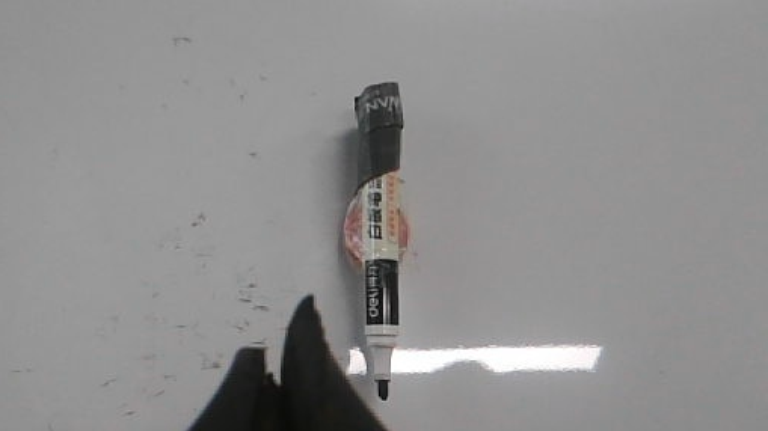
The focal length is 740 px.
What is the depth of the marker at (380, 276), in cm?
32.5
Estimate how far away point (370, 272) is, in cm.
31.7
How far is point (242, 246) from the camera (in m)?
0.344
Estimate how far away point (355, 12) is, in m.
0.368
